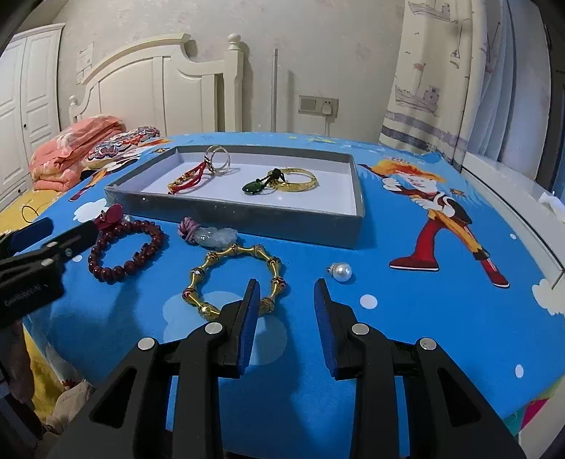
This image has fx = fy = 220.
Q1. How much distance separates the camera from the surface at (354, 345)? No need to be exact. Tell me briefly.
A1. 7 cm from the camera.

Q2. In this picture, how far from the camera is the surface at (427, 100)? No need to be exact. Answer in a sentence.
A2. The surface at (427, 100) sits about 51 cm away.

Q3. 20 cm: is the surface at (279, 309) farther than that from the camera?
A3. no

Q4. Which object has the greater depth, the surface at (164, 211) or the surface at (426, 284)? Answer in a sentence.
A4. It would be the surface at (164, 211).

